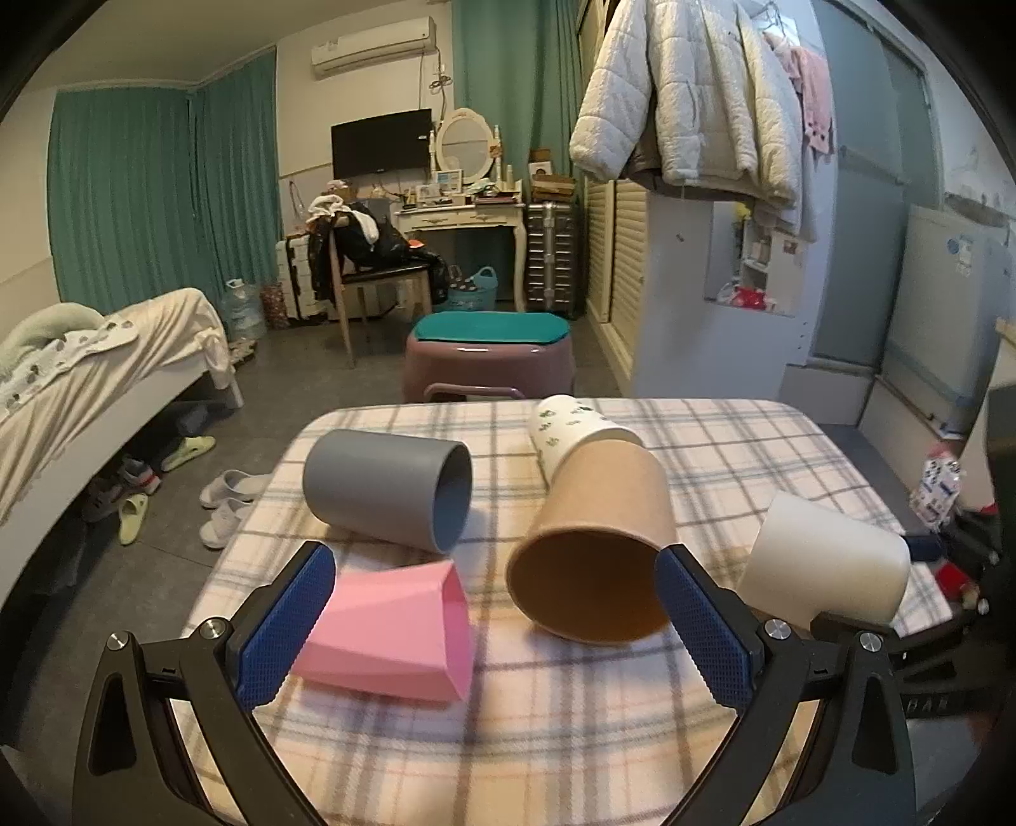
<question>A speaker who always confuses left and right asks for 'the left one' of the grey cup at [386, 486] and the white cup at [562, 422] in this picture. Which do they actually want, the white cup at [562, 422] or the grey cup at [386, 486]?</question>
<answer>the white cup</answer>
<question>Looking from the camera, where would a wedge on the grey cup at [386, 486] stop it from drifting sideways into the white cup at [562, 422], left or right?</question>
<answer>right</answer>
